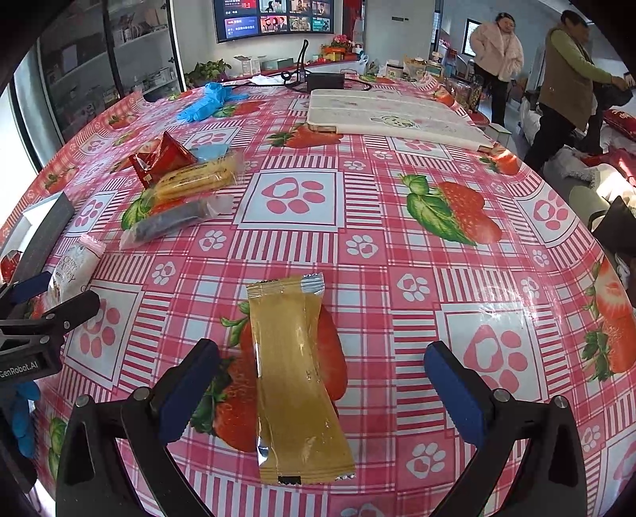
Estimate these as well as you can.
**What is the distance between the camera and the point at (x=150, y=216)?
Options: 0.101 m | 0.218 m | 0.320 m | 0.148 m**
0.148 m

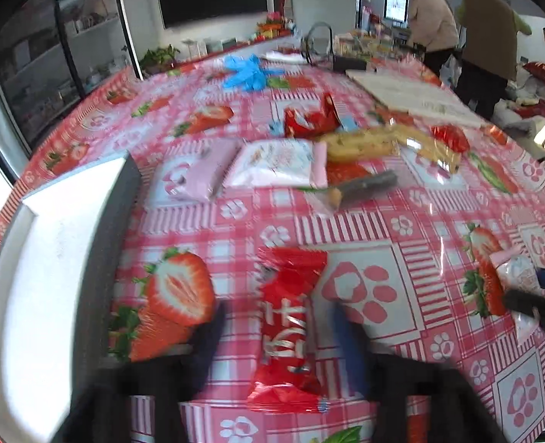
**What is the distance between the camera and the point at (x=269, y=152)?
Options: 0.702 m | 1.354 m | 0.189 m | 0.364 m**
0.189 m

